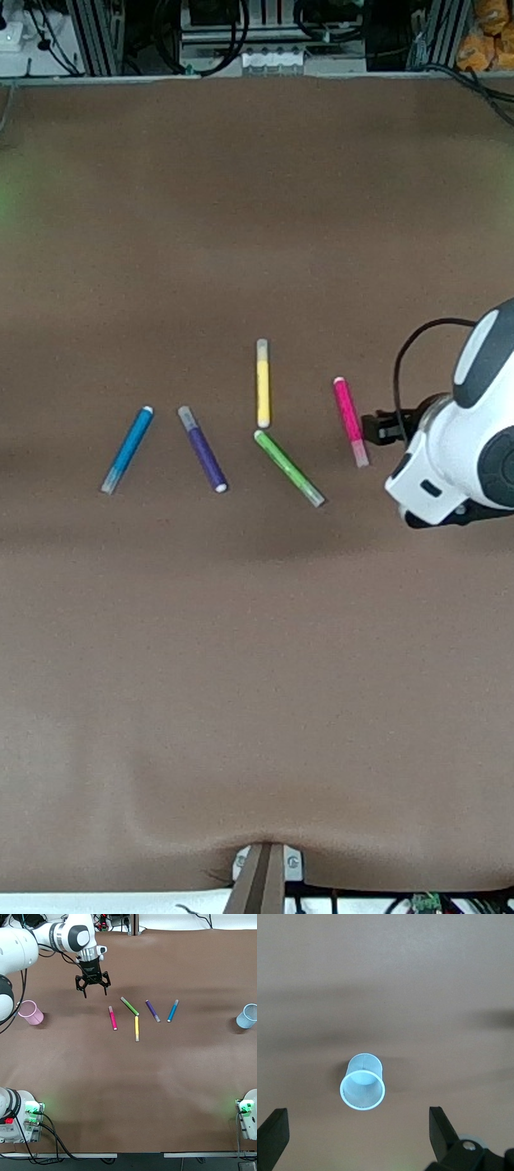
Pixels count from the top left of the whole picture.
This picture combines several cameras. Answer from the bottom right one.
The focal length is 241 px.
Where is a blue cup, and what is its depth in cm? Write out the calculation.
Location: (361, 1090)
Opposite edges: (362, 1053), (362, 1110)
Span in the image = 1110 - 1053 = 57 px
True span ~ 12.6 cm
Depth = focal length * true span / span in the image = 241 * 12.6 / 57 = 53.3 cm
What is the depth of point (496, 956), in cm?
50.3
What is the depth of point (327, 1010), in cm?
53.2
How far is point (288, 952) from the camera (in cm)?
50.0
